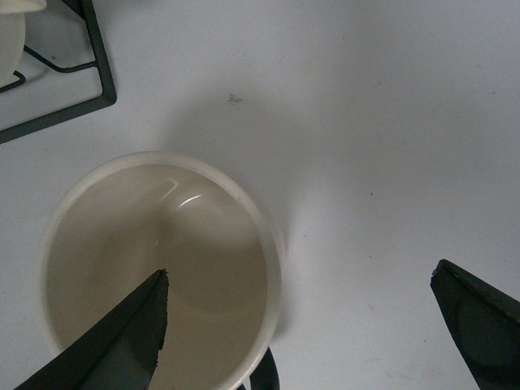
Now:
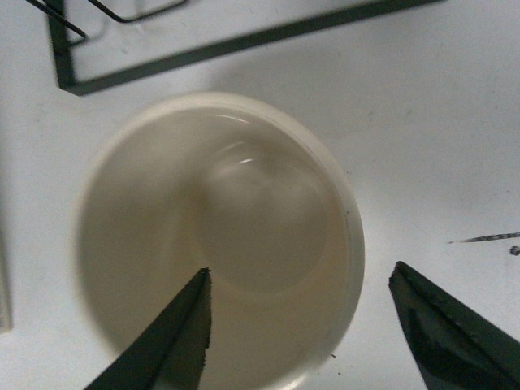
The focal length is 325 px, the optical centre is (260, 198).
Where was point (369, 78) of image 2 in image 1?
[72, 167]
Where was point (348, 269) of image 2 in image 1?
moved
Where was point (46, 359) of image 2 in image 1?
out of view
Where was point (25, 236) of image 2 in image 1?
out of view
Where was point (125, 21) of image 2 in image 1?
out of view
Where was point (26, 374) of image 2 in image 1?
out of view
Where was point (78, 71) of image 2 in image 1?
out of view
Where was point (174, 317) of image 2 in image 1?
on the gripper
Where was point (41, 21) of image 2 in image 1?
out of view
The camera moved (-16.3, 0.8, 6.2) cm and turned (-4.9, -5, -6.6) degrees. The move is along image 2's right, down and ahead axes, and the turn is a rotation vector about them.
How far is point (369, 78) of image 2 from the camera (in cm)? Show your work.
In image 1: (72, 167)
Lens distortion: small
With the camera's turn undone = (72, 167) rotated by (4.9, 5, 6.6) degrees = (112, 121)
Shift in x = 112 − 369 = -257 px
Pixels from centre = 112 − 260 = -148 px
Depth = (focal length × move right − pixels from centre × move ahead) / shift = (325 × (-16.3) − (-148) × 6.2) / (-257) = (-5297.5 − (-917.6)) / (-257) = -4379.9 / (-257) = 17.0 cm
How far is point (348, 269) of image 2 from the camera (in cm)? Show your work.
In image 1: it moved, so can't triangulate
Depth by eye ≈ 8.7 cm
